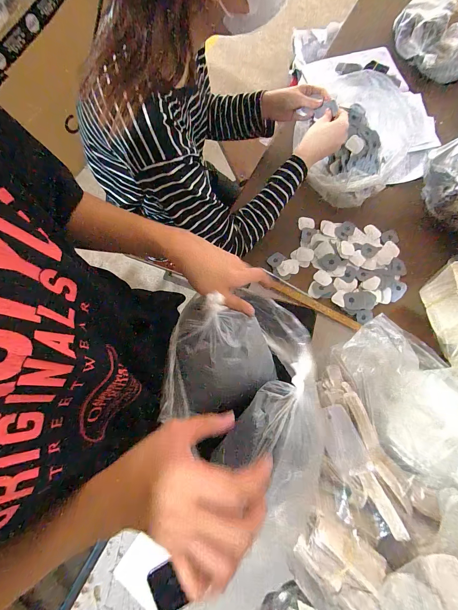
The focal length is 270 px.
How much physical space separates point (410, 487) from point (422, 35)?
3.366 ft

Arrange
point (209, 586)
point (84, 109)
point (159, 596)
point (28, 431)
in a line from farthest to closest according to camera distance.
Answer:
point (159, 596)
point (84, 109)
point (209, 586)
point (28, 431)

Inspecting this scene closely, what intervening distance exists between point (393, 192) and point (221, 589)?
79.2 cm

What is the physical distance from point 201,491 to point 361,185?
64.7 cm

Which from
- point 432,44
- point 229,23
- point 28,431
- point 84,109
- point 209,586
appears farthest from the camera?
point 432,44

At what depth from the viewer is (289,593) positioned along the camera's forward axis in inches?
19.13

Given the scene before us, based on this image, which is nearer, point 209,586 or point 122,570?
point 209,586

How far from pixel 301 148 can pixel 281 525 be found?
64.3 centimetres

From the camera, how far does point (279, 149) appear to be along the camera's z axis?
2.570 feet

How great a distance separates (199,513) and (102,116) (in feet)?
1.623

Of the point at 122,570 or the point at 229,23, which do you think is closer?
the point at 229,23

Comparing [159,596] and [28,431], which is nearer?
[28,431]

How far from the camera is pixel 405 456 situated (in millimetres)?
436

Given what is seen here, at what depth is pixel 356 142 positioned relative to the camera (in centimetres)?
62.2

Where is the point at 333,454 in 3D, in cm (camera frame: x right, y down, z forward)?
(15.5, 21.9, 41.9)

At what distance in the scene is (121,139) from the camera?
38.9cm

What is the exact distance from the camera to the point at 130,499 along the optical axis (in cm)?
26.6

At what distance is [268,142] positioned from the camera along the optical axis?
70.5cm

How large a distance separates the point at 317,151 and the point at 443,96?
21.74 inches

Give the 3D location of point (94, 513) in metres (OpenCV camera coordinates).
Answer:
(-0.127, 0.194, 0.264)

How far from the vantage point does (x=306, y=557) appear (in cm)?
37.4

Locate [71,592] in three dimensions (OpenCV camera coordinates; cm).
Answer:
(-29.6, 53.4, 53.5)

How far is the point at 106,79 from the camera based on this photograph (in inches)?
14.04
